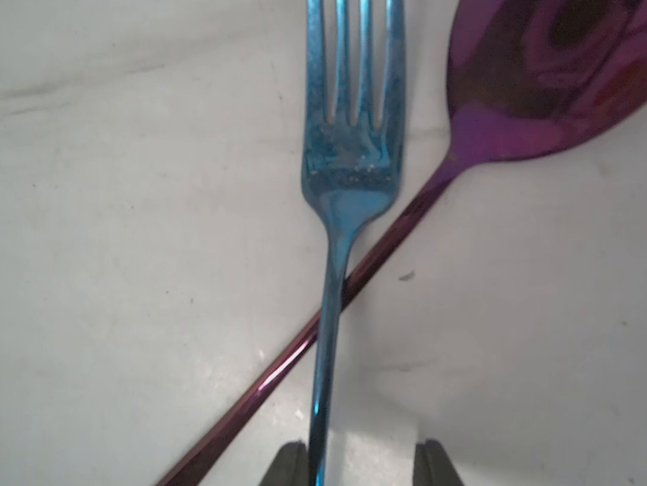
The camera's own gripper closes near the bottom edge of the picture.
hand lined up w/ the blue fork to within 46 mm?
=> No
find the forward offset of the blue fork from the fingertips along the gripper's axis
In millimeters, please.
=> 23 mm
